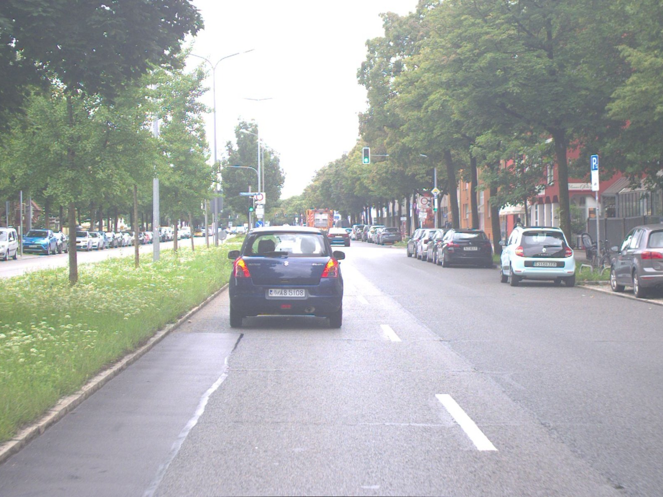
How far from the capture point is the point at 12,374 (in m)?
11.3

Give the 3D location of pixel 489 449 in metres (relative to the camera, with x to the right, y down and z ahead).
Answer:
(1.06, 1.34, 9.52)

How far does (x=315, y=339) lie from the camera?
1842cm

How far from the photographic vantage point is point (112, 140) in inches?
1017

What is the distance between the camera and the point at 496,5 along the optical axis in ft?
140

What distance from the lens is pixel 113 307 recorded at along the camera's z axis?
717 inches

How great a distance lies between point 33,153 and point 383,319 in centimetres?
766

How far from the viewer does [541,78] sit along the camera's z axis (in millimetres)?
44763

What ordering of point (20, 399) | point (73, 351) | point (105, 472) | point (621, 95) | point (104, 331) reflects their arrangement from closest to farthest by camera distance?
point (105, 472), point (20, 399), point (73, 351), point (104, 331), point (621, 95)

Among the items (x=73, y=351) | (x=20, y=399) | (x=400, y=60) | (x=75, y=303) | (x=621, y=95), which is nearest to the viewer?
(x=20, y=399)

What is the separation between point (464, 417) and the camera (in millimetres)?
11152

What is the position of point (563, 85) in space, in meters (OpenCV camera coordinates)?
(7.02, -4.89, 43.05)

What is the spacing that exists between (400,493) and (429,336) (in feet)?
37.4

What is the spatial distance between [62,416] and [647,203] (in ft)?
183

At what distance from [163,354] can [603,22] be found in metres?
35.5

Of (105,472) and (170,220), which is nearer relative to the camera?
(105,472)

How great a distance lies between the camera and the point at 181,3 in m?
18.6

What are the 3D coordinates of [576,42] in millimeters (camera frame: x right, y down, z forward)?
(9065, -7592, 52628)

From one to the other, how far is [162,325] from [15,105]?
408 centimetres

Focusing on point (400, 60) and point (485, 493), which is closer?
point (485, 493)

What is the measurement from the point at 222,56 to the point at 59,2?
3269 centimetres

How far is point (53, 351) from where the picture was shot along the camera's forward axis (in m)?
13.0

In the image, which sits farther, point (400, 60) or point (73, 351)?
point (400, 60)
